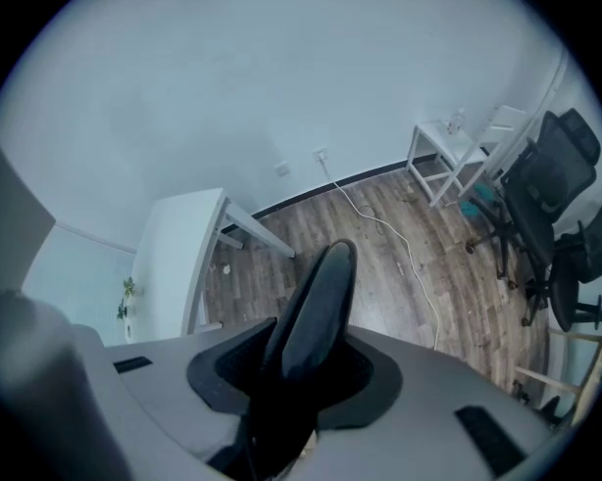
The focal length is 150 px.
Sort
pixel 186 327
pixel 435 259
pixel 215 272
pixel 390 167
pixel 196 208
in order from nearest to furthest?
pixel 186 327, pixel 196 208, pixel 435 259, pixel 390 167, pixel 215 272

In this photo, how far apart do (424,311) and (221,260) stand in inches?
65.49

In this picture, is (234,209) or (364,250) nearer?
(234,209)

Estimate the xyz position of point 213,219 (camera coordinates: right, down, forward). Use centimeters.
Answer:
(-25.6, -6.2, 39.2)

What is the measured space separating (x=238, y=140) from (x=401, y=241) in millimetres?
1168

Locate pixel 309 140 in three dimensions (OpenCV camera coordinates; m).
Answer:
(0.048, -0.572, 0.753)

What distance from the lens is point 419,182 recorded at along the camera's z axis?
3.247 ft

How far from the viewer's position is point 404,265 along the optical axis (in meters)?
0.854

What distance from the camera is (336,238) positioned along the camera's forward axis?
104.4 centimetres

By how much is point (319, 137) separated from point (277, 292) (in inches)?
41.40

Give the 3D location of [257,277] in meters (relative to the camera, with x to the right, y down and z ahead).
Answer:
(-0.347, 0.296, 1.122)

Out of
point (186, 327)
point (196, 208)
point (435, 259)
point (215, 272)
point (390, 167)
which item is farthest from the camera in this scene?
point (215, 272)

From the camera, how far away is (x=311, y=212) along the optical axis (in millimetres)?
1167

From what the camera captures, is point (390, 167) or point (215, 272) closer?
point (390, 167)

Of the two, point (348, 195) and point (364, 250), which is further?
point (348, 195)

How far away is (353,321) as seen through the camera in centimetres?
84.0

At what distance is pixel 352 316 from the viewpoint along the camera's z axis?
2.799 ft

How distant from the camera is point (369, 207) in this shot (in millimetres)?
1048

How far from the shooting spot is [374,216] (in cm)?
101.4

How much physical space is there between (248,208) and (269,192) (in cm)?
23.1

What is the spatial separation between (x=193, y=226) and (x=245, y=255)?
2.783 ft

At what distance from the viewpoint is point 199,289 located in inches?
14.44

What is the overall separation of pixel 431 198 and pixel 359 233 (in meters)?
0.636
